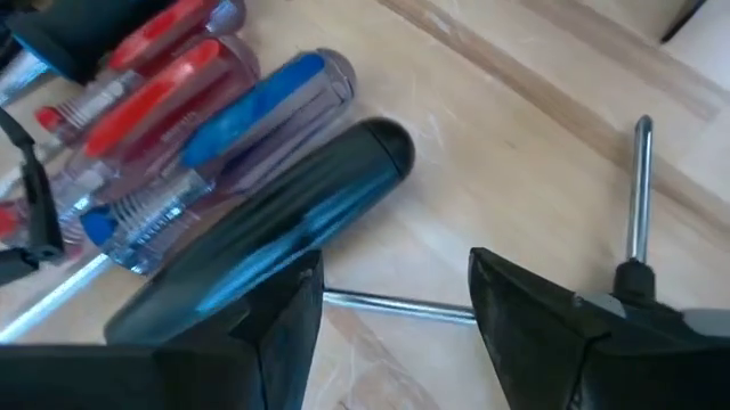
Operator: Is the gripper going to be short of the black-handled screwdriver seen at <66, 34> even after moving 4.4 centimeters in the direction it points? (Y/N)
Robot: Y
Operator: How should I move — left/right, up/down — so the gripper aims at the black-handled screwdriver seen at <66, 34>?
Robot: The offset is 13.1 centimeters left and 6.8 centimeters up.
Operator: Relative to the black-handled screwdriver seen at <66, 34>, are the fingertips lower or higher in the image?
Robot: The fingertips are lower in the image.
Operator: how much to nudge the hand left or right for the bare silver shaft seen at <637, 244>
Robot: Estimate: 9.2 centimeters right.
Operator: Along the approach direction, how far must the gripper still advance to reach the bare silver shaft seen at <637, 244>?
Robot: About 2.7 centimeters.
